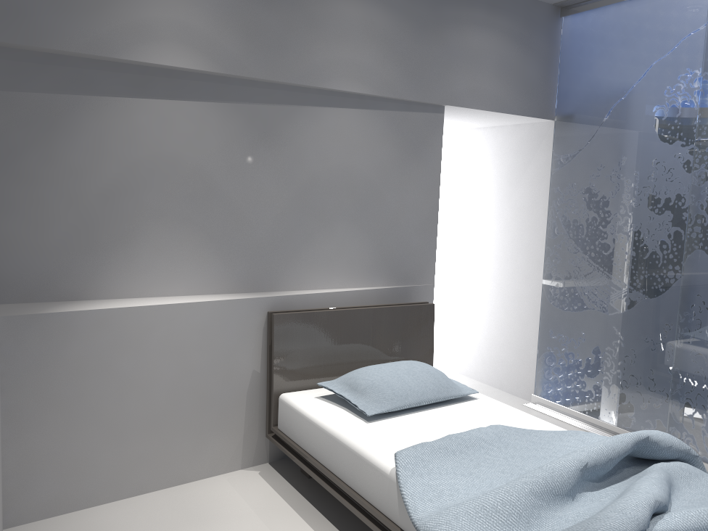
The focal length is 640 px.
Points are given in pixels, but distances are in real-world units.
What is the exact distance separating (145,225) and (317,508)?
1.56 m

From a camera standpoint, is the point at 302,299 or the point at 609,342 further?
the point at 609,342

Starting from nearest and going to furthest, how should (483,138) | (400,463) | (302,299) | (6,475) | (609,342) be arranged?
(400,463) < (6,475) < (302,299) < (609,342) < (483,138)

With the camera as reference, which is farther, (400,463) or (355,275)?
(355,275)

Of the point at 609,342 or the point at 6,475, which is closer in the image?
the point at 6,475

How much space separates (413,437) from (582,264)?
2.07 m

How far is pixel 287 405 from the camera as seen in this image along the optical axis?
3170 millimetres

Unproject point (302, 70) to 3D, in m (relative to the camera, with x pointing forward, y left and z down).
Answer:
(3.34, 0.27, -1.01)

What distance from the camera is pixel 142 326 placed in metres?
2.93

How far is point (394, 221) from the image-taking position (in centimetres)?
383

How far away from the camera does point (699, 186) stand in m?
3.51

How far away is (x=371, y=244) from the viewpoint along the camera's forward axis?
12.4 ft

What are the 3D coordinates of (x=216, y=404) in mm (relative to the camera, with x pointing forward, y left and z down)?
(3205, 685, 692)

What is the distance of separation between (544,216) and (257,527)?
9.42ft

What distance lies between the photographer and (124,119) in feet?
9.78

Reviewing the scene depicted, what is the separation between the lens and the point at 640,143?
384 centimetres

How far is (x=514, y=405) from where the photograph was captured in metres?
4.58

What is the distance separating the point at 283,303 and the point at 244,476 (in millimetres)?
896

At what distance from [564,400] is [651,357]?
0.75 metres

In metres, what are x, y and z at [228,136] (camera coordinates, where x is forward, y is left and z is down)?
(3.25, 0.64, -0.65)

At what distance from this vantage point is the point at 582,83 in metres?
4.18

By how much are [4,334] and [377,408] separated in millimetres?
1604

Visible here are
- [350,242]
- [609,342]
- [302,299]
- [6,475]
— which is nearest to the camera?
[6,475]
